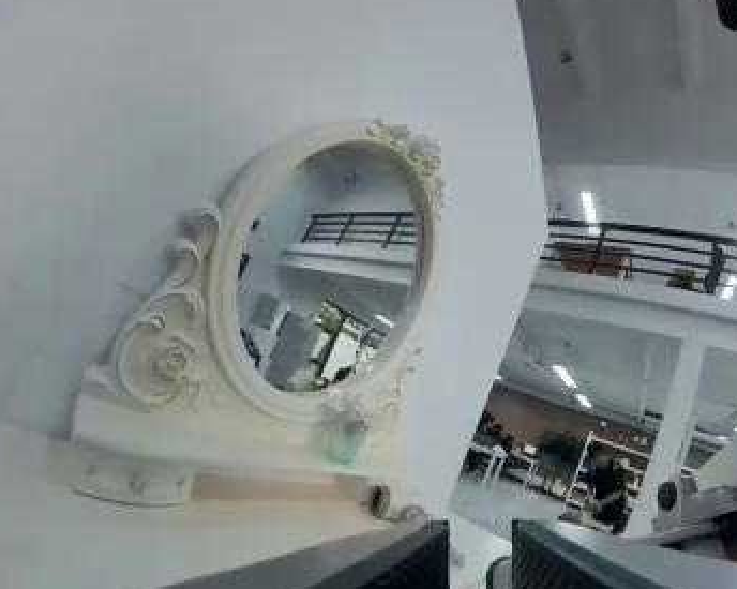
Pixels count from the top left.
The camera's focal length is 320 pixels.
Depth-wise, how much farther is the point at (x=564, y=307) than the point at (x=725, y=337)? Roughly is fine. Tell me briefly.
Approximately 1.3 m.
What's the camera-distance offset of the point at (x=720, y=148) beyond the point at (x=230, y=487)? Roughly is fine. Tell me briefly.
Just about 1.9 m.
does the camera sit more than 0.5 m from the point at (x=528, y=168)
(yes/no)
yes
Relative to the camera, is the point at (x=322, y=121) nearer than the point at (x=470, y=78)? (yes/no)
yes
